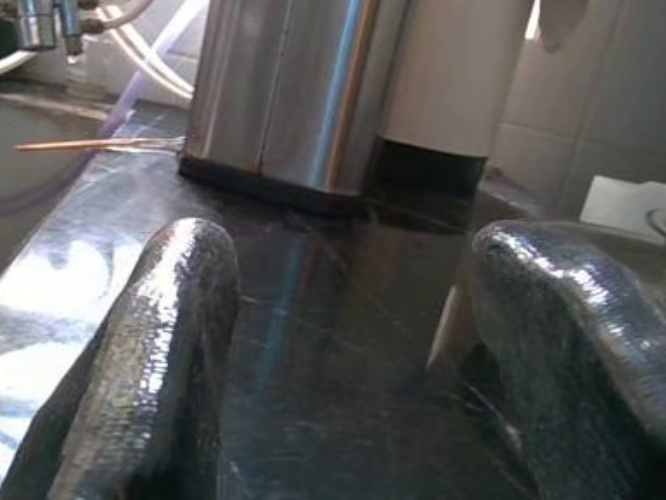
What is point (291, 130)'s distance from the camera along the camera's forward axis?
1.222 feet

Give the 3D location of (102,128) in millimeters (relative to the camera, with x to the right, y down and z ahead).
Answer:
(-184, -97, 530)

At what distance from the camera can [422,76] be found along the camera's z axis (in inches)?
18.77

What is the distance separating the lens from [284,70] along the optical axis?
1.195ft

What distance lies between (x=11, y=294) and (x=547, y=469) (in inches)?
7.02

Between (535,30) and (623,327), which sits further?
(535,30)

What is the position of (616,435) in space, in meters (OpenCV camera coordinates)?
(0.026, 0.017, 0.067)

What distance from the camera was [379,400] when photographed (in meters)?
0.205

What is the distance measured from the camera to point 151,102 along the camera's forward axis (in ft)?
1.787

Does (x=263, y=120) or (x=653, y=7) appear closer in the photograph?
(x=263, y=120)

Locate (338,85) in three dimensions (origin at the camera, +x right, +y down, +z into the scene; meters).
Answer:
(0.003, -0.089, 0.366)

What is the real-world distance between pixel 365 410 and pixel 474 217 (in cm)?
28.2

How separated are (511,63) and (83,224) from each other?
1.130 feet

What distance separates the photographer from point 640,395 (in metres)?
0.065

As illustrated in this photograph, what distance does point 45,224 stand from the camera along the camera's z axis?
273 mm

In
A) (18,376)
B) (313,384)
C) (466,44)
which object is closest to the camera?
(18,376)

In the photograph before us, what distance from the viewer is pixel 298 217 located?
36.7 centimetres

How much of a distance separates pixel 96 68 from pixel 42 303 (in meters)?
0.399

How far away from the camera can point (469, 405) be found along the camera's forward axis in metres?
0.215

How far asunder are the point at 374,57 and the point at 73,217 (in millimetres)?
178

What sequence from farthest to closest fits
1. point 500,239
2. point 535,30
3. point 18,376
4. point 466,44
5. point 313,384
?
point 535,30 > point 466,44 > point 313,384 > point 18,376 > point 500,239

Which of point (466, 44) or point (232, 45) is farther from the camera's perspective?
point (466, 44)

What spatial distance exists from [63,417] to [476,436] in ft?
0.516
